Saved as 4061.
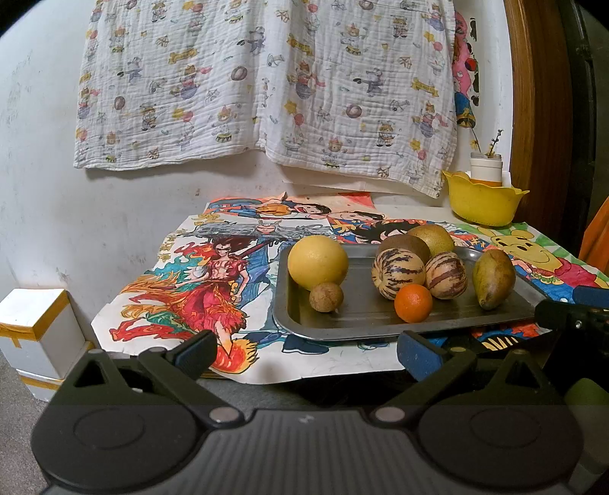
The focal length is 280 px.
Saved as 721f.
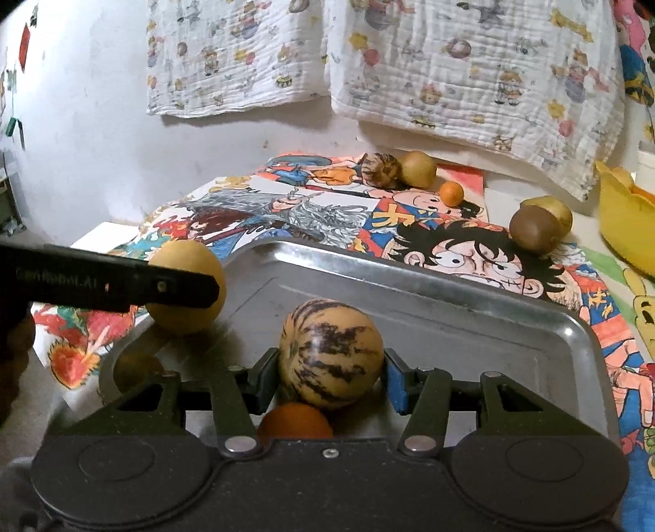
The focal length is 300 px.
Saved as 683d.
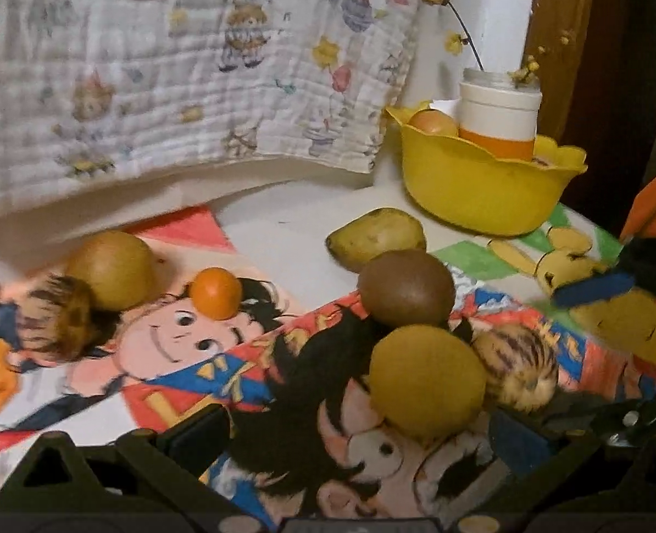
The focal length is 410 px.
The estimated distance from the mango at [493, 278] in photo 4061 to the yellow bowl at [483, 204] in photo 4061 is 360 mm.
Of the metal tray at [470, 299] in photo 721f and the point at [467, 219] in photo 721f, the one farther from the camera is the point at [467, 219] in photo 721f.
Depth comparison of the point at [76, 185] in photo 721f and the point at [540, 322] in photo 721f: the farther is the point at [76, 185] in photo 721f.
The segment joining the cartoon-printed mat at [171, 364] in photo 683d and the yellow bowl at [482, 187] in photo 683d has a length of 291 mm.
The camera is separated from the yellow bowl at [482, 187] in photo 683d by 345 mm.
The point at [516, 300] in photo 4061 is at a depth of 258 mm.
